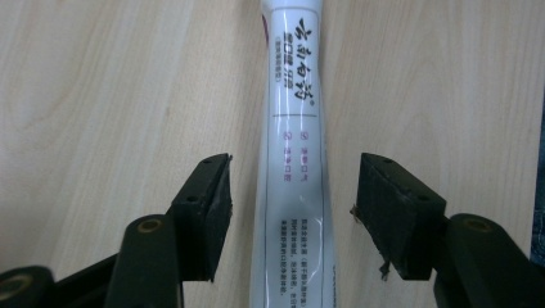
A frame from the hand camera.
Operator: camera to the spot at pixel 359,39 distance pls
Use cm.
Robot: Somewhere near 14.6 cm.
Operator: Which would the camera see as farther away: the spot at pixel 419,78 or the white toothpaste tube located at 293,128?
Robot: The spot at pixel 419,78 sits farther back.
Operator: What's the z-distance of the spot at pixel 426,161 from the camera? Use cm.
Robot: Somewhere near 13.9 cm.
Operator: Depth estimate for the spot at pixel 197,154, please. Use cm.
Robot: Its depth is about 13.7 cm.
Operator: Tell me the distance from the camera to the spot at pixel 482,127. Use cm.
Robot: Close to 14.2 cm.
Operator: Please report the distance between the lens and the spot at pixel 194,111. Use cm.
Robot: Roughly 14.0 cm from the viewpoint.
